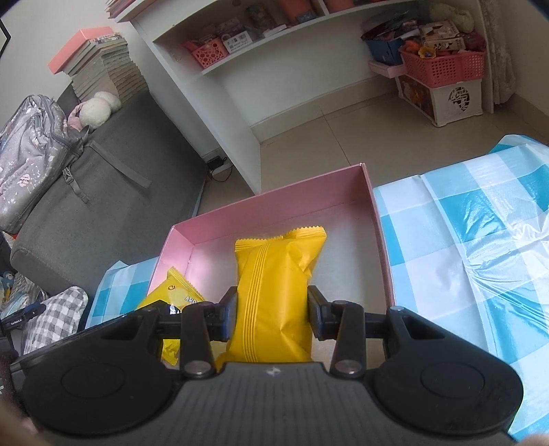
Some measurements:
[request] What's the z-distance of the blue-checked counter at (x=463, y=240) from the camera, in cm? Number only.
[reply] 17.6
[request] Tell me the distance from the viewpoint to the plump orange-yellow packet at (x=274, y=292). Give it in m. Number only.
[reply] 0.117
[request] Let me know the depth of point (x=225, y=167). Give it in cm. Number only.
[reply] 111.6
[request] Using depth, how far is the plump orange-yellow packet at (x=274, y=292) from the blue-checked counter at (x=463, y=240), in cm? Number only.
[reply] 17.5
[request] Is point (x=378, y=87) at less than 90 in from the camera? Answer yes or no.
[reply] Yes.
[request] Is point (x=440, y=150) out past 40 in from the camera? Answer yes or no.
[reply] No.
